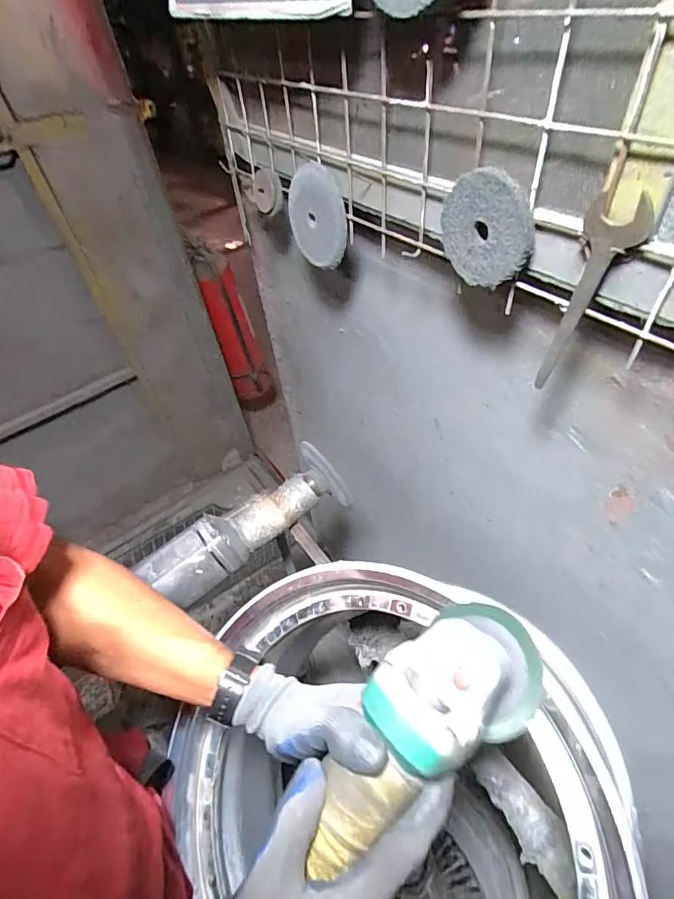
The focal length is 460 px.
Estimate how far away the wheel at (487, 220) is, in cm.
37.6
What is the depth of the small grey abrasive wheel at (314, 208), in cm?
55.6
